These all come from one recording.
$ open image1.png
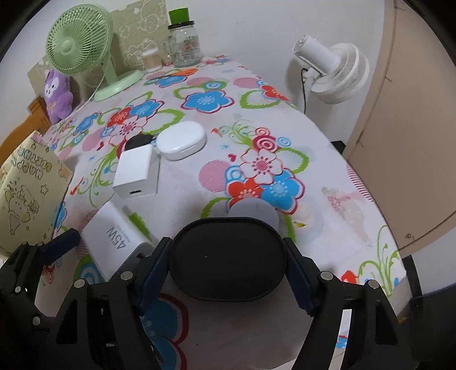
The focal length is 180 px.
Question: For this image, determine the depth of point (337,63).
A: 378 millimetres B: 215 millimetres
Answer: A

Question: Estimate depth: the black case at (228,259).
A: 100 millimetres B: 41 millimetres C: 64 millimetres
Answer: A

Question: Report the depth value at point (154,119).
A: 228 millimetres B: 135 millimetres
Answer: A

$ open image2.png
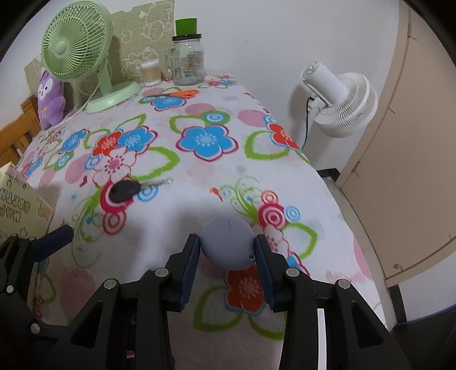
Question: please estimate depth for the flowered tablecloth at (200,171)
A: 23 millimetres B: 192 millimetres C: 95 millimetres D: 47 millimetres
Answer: B

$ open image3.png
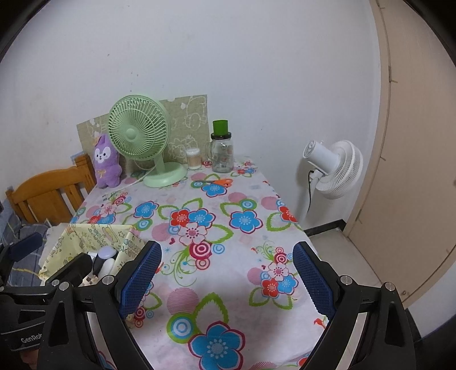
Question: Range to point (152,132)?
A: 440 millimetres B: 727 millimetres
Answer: A

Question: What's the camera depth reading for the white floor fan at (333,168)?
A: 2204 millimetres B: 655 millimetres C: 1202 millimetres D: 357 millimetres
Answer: B

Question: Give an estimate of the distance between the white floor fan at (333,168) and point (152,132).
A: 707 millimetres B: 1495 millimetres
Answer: A

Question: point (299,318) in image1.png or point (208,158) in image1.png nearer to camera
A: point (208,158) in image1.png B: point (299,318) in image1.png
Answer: B

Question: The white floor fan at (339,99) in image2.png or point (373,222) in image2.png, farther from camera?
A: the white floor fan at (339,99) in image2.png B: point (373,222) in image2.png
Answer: B

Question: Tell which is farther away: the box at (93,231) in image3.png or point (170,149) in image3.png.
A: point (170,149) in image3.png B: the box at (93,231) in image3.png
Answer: A

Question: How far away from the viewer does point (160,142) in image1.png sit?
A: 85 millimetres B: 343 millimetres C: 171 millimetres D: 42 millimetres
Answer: C

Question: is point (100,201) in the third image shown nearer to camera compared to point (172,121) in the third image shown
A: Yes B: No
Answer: A

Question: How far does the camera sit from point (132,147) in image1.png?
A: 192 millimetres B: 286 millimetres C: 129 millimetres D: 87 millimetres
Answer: A

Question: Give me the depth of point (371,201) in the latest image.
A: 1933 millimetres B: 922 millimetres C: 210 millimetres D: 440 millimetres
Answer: B

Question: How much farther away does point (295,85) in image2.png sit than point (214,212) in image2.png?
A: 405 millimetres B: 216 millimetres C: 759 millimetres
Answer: A

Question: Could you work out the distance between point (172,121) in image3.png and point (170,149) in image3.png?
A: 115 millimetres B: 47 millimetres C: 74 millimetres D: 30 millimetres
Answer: A

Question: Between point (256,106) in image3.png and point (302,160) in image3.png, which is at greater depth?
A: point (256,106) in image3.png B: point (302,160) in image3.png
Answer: B

